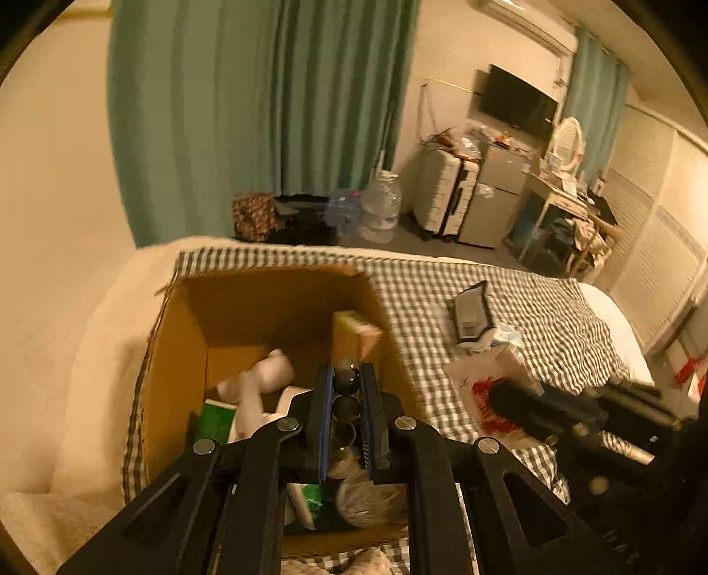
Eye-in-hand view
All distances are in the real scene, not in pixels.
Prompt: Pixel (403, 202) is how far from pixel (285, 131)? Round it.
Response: 105 cm

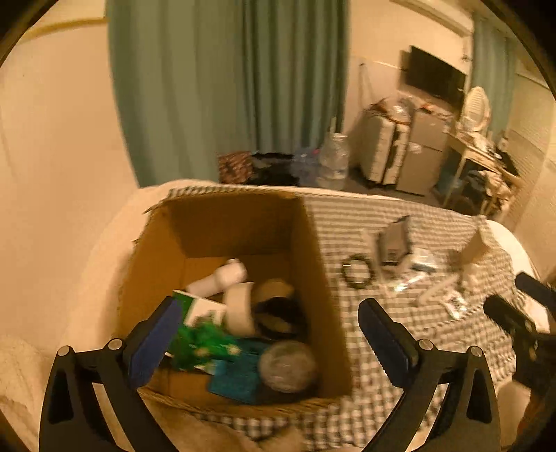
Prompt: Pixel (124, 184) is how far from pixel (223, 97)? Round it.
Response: 115 cm

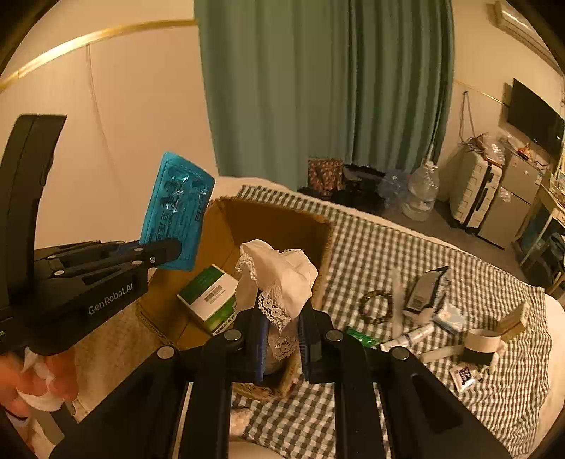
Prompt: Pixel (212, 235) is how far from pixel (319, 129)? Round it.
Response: 134 cm

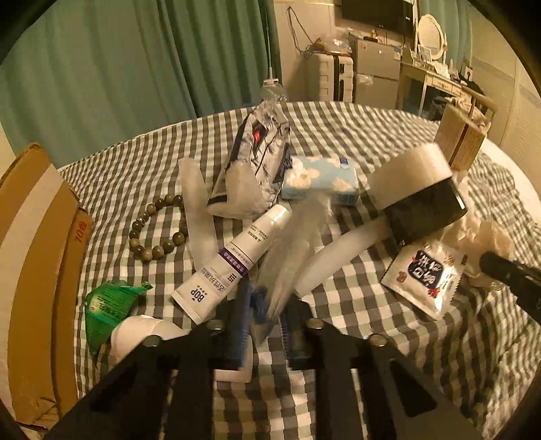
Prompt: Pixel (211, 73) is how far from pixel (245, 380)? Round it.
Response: 199 cm

